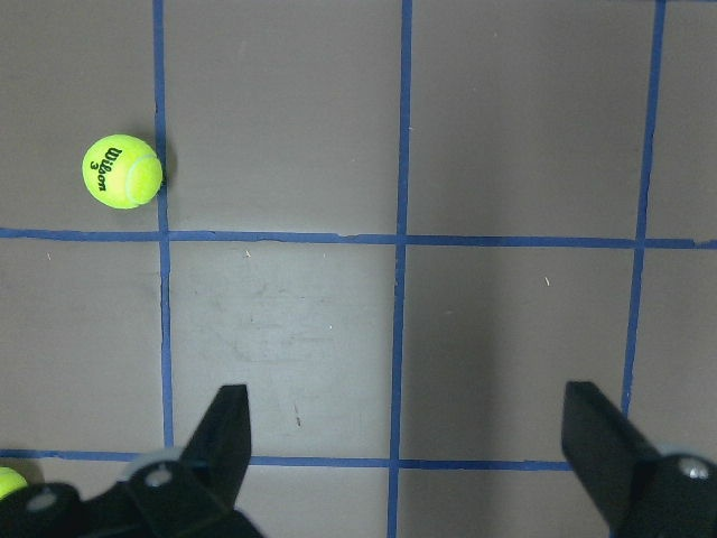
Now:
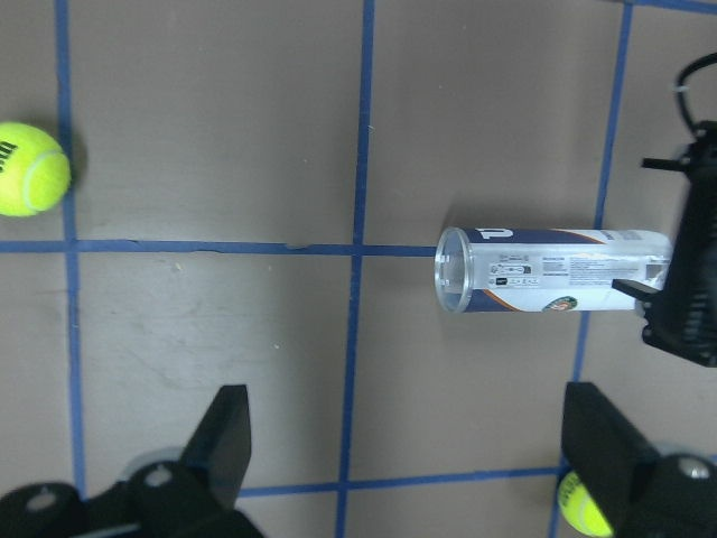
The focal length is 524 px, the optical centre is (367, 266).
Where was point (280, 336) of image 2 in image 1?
[334, 317]
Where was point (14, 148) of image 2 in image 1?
[119, 152]
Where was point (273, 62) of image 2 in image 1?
[325, 77]
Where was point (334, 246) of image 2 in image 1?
[380, 235]
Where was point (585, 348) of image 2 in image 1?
[637, 338]
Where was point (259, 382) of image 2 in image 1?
[316, 358]
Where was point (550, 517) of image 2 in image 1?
hidden
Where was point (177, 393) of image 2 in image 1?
[246, 365]
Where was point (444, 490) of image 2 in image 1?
[493, 476]
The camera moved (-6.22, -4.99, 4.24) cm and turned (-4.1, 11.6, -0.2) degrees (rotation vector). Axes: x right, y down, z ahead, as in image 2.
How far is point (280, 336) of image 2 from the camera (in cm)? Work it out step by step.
Same point in image 1: (334, 317)
Lens distortion: small
Corrected for the turn = (334, 317) rotated by (4.1, -11.6, 0.2) degrees = (225, 280)
Shift in y = 280 - 336 = -56 px
Pixels from centre = 280 - 266 = 14 px
Depth = (focal length * move down - pixels from centre * move ahead) / shift = (524 * (-4.99) - 14 * 4.24) / (-56) = (-2614.76 - 59.36) / (-56) = -2674.12 / (-56) = 47.8 cm
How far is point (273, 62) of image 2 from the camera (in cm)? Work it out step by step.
Same point in image 1: (325, 77)
Lens distortion: small
Corrected for the turn = (325, 77) rotated by (4.1, -11.6, 0.2) degrees = (213, 25)
Shift in x = 213 - 273 = -60 px
Pixels from centre = 213 - 367 = -154 px
Depth = (focal length * move right - pixels from centre * move ahead) / shift = (524 * (-6.22) - (-154) * 4.24) / (-60) = (-3259.28 - (-652.96)) / (-60) = -2606.32 / (-60) = 43.4 cm
